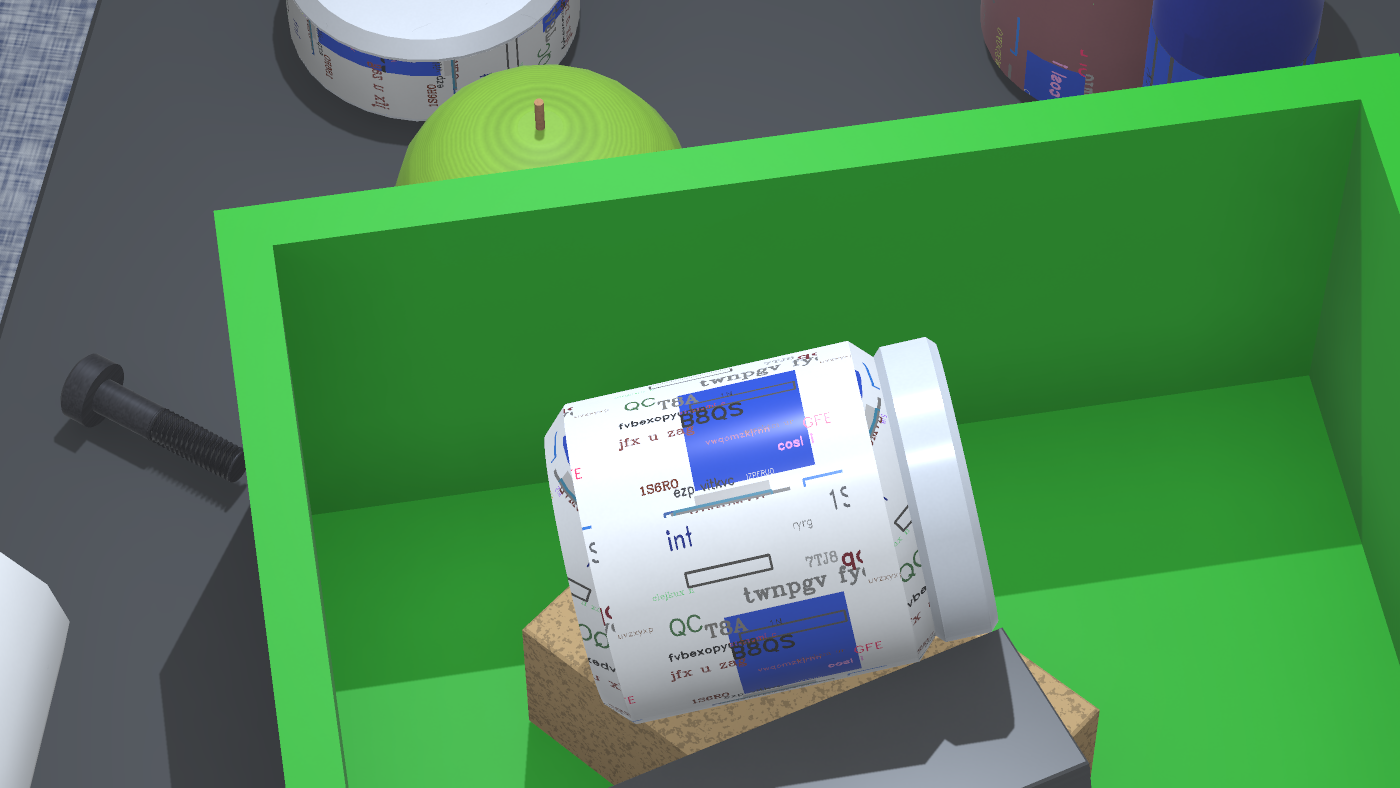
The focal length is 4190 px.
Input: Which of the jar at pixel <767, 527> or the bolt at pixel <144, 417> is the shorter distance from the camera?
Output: the jar
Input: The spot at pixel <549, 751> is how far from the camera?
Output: 107.4 cm
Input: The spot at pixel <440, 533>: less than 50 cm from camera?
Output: nope
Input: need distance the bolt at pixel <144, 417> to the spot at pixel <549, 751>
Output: 14.8 cm
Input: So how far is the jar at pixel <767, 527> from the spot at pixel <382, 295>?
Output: 14.7 cm
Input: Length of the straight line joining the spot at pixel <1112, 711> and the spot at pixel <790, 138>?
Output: 17.2 cm
